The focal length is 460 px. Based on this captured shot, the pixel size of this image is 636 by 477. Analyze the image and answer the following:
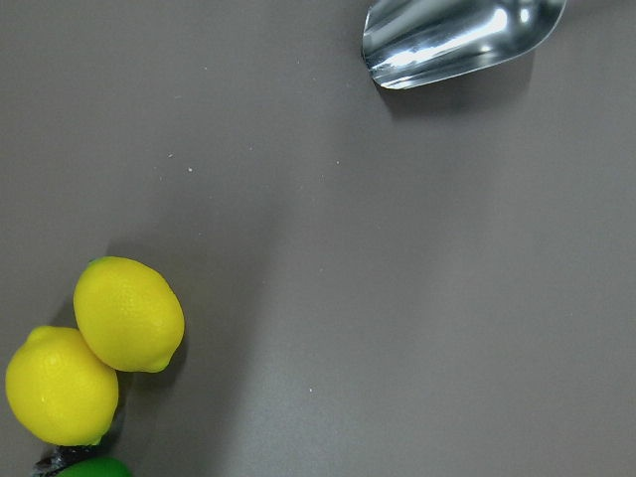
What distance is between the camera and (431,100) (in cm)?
37.3

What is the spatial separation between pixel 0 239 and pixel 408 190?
0.335 m

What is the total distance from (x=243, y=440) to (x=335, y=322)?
0.119 metres

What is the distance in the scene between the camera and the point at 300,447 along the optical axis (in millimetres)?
366

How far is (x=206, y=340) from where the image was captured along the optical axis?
14.55 inches

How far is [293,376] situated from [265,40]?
274mm

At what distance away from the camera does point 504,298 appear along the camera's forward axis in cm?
36.9

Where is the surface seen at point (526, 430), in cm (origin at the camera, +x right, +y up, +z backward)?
(16.5, -15.5, -36.5)

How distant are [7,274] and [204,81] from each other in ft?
0.735

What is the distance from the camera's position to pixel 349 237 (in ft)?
1.218

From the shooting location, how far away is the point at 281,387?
36.8 cm

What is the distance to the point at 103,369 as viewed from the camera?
0.332 m

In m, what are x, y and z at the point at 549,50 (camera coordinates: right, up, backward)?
(0.187, 0.152, -0.373)

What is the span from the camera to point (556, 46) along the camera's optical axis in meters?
0.374

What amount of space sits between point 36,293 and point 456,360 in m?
0.343

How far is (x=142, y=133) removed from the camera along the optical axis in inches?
14.77

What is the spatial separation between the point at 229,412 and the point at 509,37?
1.195 feet

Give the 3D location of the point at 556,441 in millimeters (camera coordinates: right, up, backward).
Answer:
(189, -163, -365)
